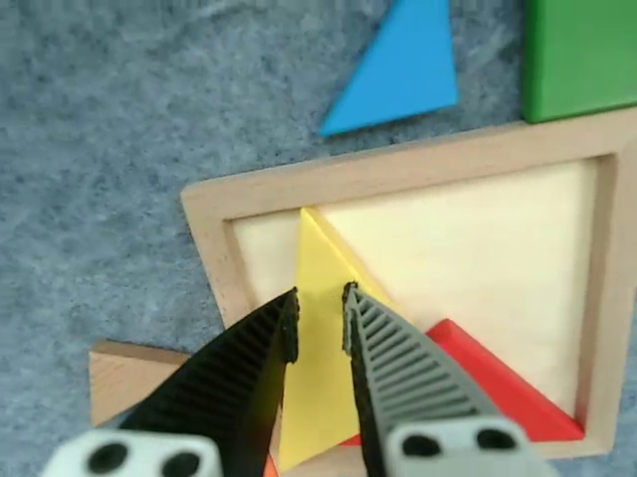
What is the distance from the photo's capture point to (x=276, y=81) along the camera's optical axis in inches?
4.52

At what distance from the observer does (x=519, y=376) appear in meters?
0.151

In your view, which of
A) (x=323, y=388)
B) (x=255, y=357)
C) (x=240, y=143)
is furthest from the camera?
(x=323, y=388)

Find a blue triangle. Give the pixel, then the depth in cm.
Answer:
[398,70], 10.4 cm

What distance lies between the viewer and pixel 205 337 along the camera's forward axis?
15.3 cm

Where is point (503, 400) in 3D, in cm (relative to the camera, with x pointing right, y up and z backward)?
(6.1, -5.3, -14.9)

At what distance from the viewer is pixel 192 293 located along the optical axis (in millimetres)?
145

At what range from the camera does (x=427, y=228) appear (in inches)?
5.12

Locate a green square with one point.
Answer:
(582,55)

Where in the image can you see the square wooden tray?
[398,169]

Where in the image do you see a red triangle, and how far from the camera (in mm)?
[498, 389], 147 mm

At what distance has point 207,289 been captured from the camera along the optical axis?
14.4cm

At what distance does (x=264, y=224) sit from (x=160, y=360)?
60 millimetres

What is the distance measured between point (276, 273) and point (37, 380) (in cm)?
10.0

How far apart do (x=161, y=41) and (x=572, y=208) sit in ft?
0.384

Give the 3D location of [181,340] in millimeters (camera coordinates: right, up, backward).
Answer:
(-47, -35, -153)

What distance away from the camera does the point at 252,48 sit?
11.1cm

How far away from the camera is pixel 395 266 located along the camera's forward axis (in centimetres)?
13.6

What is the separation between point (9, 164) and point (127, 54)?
0.048 metres

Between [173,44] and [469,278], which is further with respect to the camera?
[469,278]

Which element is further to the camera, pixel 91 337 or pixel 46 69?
pixel 91 337

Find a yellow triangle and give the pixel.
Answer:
(320, 262)
